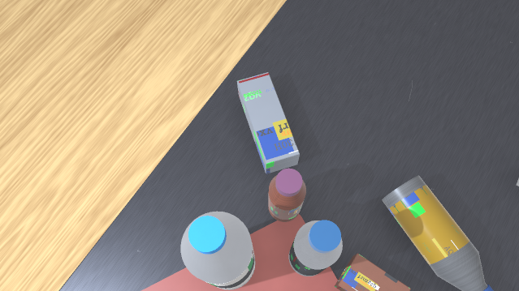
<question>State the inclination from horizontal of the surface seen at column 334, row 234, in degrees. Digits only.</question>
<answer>0</answer>
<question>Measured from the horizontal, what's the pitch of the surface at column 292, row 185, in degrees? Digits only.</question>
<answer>0</answer>
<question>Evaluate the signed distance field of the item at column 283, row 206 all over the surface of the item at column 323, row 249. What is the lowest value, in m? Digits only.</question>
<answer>0.028</answer>
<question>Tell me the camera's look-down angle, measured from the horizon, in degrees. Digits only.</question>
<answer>67</answer>
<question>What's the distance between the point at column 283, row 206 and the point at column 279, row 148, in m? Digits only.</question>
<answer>0.101</answer>
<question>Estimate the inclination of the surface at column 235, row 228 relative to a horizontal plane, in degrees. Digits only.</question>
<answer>63</answer>
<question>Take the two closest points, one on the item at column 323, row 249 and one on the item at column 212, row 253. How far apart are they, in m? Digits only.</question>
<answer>0.045</answer>
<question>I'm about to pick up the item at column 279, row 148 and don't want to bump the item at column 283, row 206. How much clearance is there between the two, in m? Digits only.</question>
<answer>0.031</answer>
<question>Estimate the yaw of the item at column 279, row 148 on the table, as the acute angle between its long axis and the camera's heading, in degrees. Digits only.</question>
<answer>16</answer>
